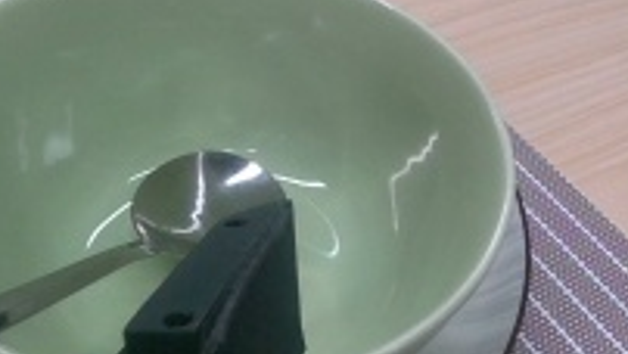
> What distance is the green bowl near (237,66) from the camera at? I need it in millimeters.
196
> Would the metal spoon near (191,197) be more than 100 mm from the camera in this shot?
Yes.
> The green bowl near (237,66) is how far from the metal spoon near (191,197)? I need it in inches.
1.7
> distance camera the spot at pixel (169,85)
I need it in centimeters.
19.6
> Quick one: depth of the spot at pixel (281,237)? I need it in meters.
0.092
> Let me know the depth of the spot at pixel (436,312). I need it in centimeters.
11.8
